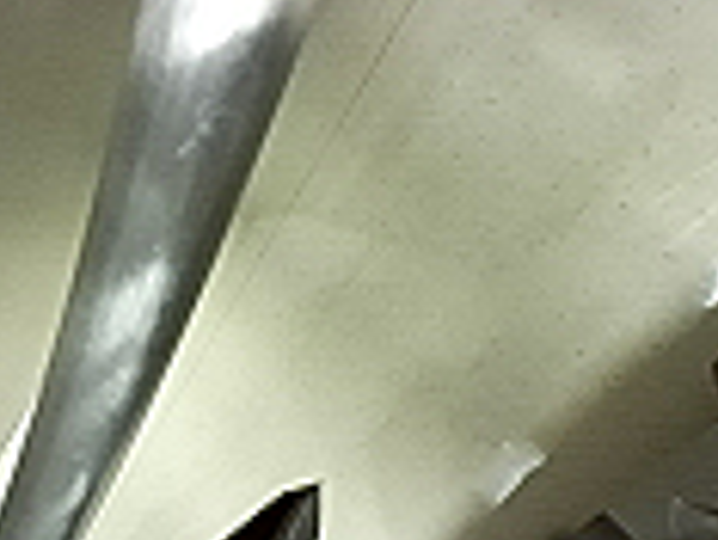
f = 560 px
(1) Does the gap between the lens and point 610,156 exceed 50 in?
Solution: No
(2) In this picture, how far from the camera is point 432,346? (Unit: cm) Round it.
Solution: I'd estimate 75 cm.
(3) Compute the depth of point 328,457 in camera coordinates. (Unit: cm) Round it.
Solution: Around 88 cm.
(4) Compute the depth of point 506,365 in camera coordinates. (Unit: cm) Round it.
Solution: The camera is 70 cm from point 506,365.
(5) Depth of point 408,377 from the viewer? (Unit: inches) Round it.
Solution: It's roughly 31 in from the lens.
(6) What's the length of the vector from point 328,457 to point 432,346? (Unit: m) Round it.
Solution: Looks like 0.27 m.
